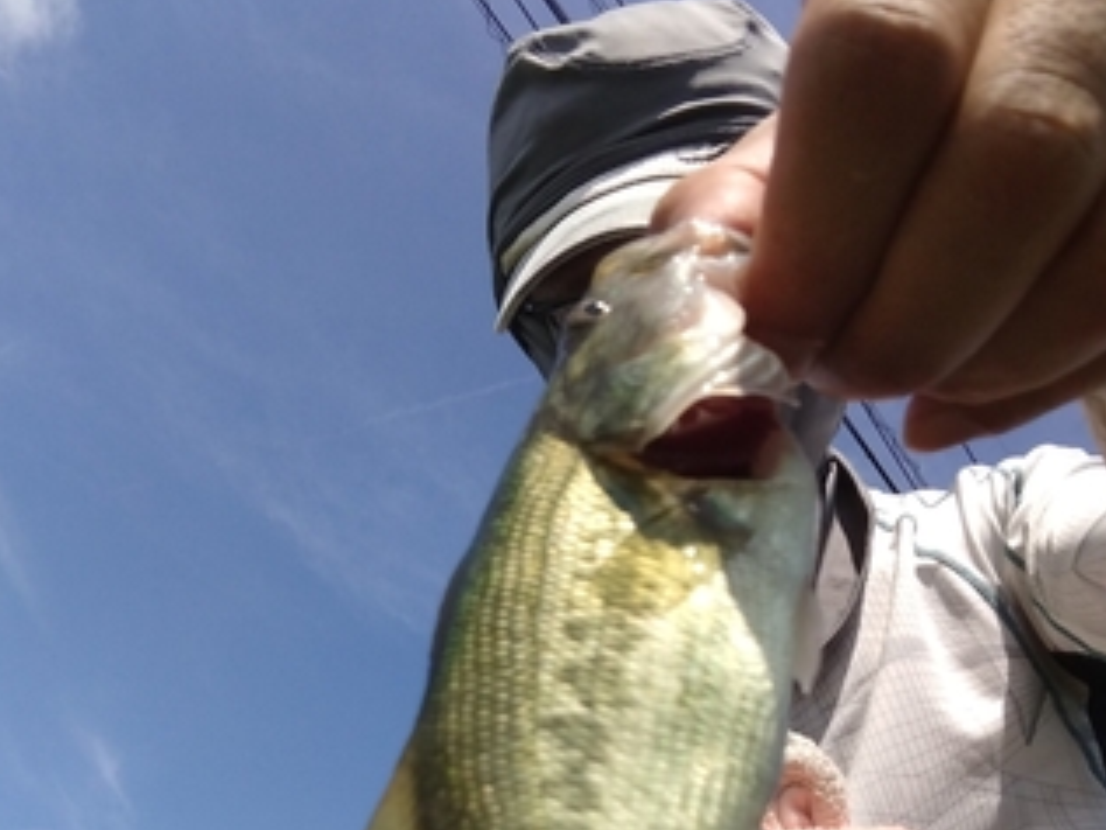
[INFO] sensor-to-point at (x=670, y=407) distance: 26.0 inches
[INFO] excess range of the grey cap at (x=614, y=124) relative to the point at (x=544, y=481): 23.0 inches
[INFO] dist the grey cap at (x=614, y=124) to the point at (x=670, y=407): 25.4 inches
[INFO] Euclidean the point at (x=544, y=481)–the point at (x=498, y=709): 3.5 inches
